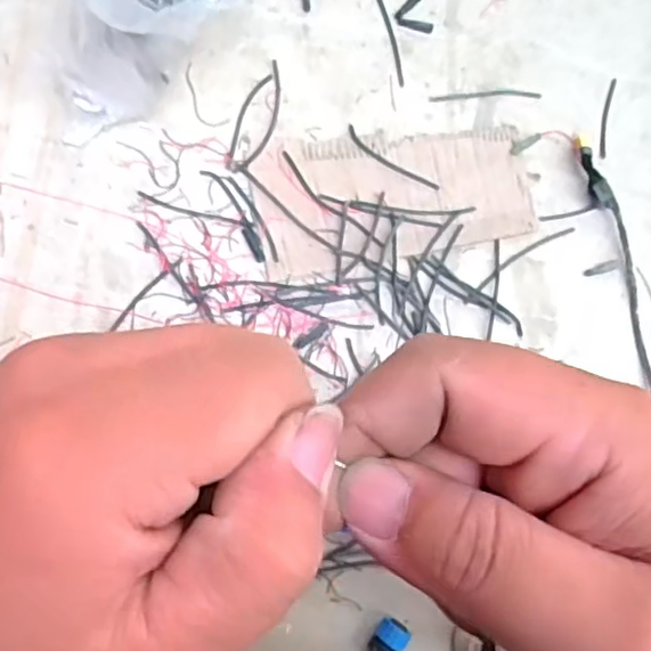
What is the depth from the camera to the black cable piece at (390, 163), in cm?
75.1
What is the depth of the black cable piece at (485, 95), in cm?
77.7
